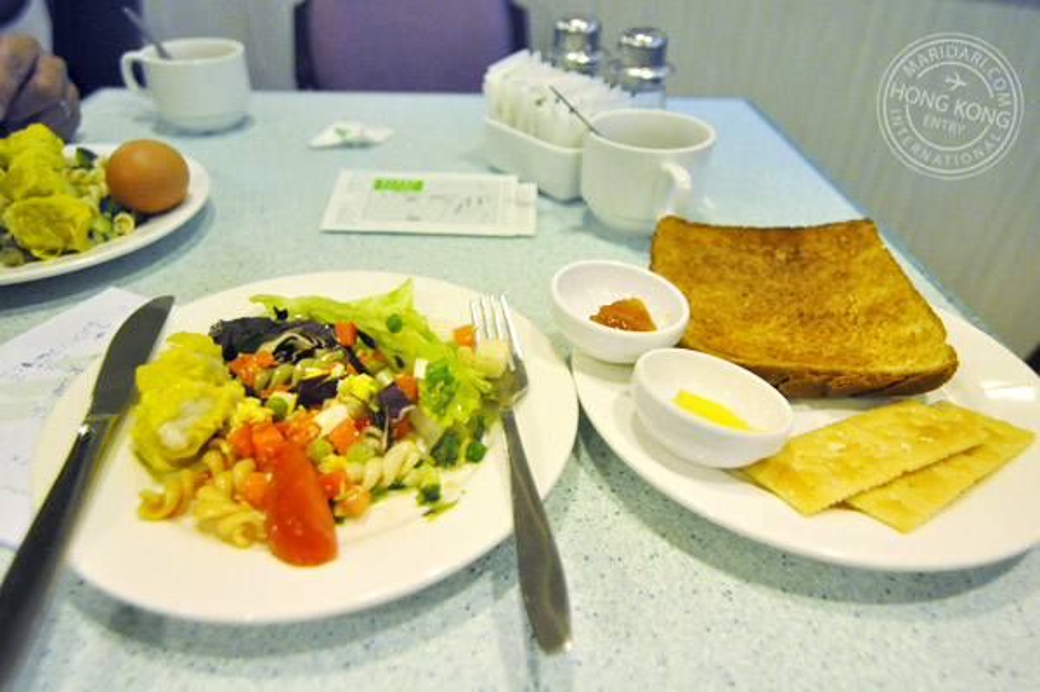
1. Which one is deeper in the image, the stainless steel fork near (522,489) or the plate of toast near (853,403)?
the plate of toast
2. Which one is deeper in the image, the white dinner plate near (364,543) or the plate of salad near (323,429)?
the plate of salad
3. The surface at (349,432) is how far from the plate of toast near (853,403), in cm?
23.7cm
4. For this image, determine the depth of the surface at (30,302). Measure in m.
0.424m
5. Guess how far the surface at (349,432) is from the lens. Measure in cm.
30.5cm
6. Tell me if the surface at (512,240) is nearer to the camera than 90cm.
yes
